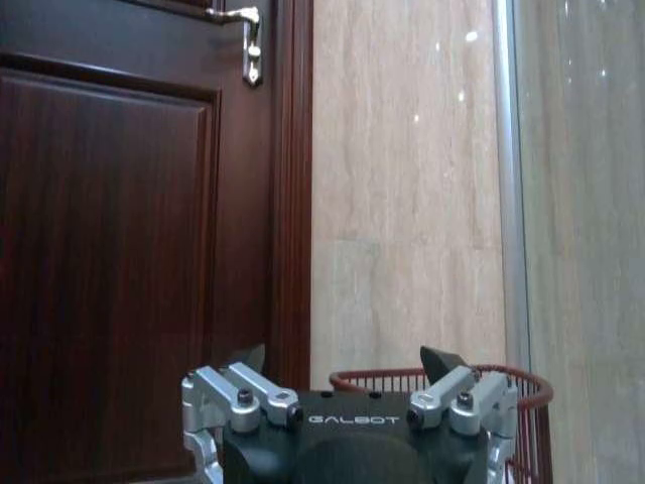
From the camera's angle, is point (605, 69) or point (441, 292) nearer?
point (441, 292)

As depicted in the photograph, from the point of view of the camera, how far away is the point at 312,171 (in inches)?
26.86

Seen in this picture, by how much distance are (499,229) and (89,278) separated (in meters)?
0.91

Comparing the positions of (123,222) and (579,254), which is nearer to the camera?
(123,222)

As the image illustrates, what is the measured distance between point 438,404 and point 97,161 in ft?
2.50

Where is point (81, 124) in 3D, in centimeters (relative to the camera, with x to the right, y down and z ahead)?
(-50.1, -18.1, 65.6)

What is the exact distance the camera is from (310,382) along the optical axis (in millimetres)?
637

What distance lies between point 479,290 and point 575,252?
12.56 inches

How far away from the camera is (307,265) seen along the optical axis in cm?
63.5

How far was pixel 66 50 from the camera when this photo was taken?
2.162 feet

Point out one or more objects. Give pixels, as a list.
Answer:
- hamper [523, 389]

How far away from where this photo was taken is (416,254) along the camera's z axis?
73.0cm

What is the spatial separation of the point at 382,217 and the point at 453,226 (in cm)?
18.0

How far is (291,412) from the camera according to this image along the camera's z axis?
12.0 cm

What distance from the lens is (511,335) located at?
2.483 ft

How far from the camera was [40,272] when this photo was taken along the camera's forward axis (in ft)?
2.02

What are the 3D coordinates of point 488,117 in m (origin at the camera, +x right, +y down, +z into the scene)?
(0.404, -0.241, 0.832)

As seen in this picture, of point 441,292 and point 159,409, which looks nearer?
point 159,409
